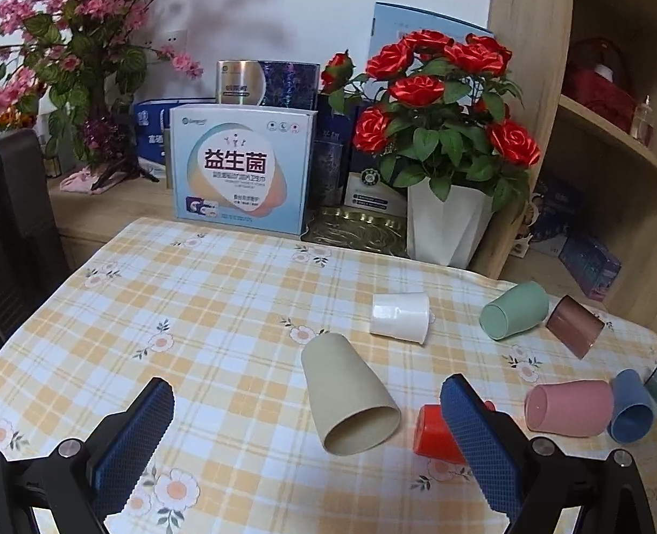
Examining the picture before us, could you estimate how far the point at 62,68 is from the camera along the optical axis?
492 millimetres

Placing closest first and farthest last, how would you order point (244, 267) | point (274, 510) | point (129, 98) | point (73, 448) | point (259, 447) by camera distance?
point (73, 448)
point (274, 510)
point (259, 447)
point (244, 267)
point (129, 98)

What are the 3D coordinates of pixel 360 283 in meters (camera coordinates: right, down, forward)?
(0.048, 0.025, 0.494)

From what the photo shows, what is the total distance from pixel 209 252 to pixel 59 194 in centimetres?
64.6

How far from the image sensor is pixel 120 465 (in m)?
0.063

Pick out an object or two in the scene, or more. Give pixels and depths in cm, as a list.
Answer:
- printed box (242, 175): 59.1 cm
- white cup (400, 315): 37.3 cm
- beige cup (348, 394): 25.0 cm
- red cup (434, 434): 24.9 cm
- checked tablecloth (220, 302): 41.5 cm

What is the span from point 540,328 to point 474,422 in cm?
49.7

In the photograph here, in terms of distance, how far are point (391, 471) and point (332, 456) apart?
5.7 cm

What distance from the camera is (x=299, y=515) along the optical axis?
0.212 m

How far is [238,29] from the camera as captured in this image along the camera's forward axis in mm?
671

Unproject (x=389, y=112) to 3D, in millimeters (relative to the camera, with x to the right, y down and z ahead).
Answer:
(87, -215, 423)

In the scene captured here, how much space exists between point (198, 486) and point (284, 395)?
12.7 cm

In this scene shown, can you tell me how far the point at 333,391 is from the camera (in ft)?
0.848

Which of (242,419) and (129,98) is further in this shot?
(129,98)

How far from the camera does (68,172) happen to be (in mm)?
835

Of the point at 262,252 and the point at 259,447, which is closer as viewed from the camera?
the point at 259,447

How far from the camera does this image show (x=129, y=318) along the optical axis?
36.0 cm

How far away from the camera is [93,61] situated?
56.9cm
